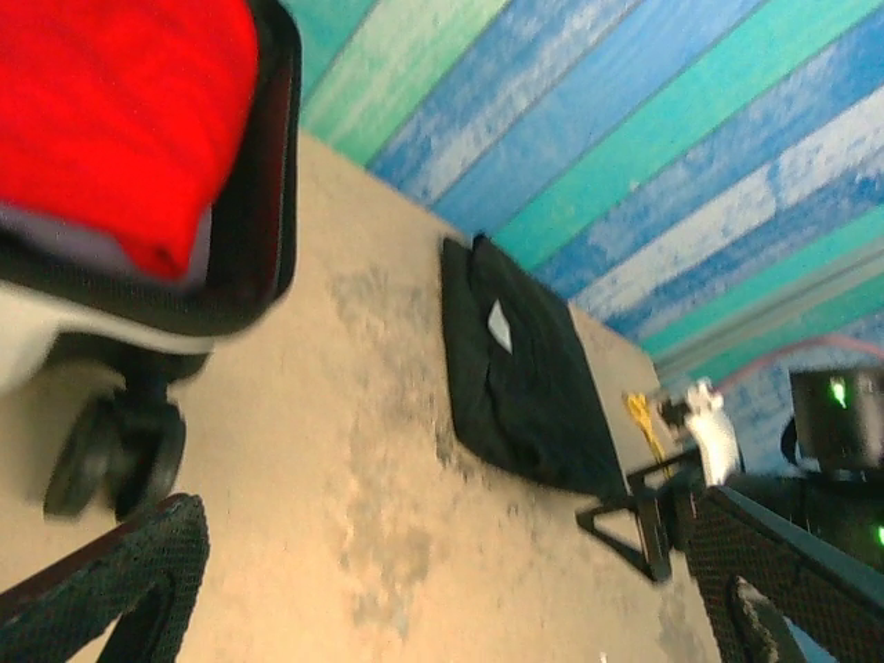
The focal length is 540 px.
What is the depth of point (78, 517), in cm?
23.5
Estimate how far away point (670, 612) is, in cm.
57.7
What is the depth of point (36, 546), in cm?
24.2
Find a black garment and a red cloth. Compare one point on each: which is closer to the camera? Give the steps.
Black garment: at (526, 406), depth ≈ 54.9 cm
Red cloth: at (127, 95), depth ≈ 28.2 cm
Depths: 28.2 < 54.9
Answer: red cloth
